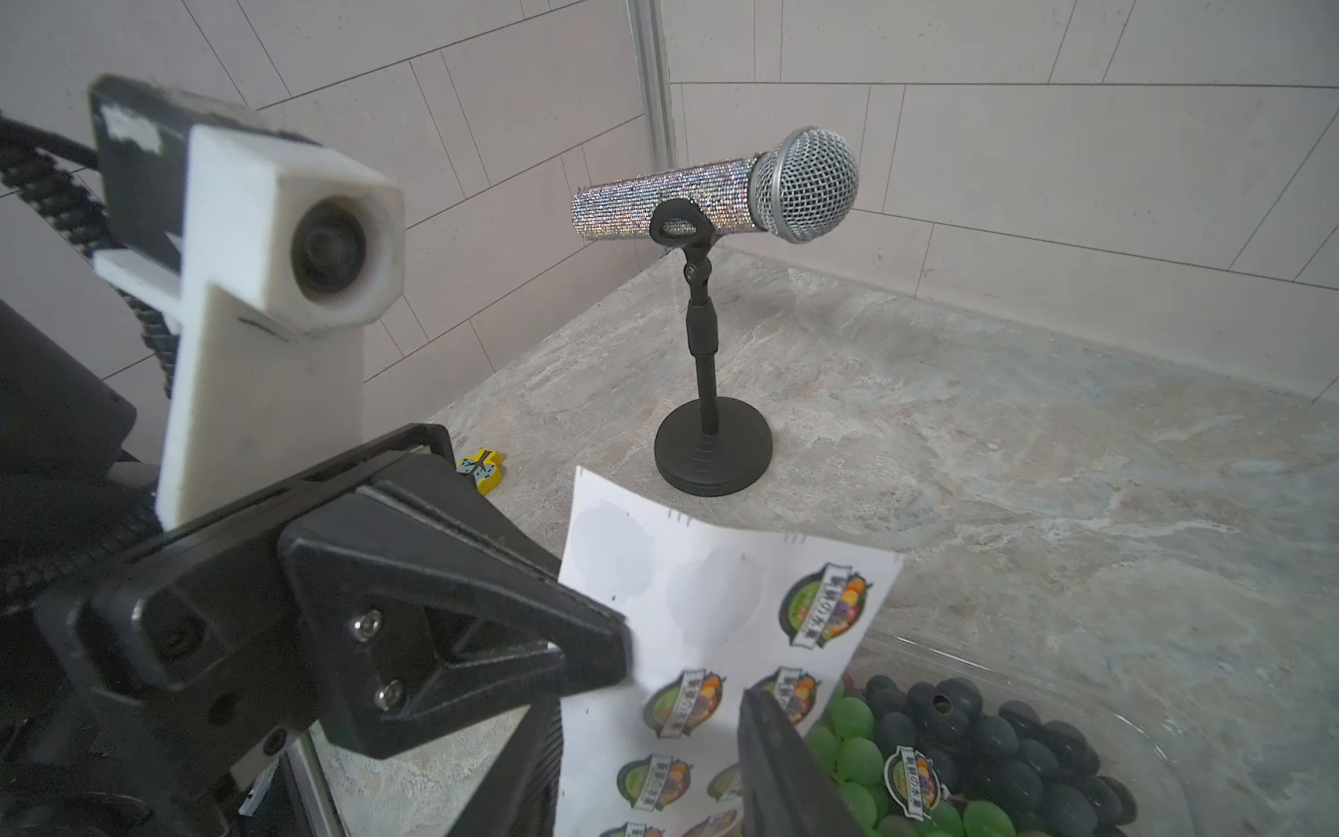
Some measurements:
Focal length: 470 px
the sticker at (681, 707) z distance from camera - 4 inches
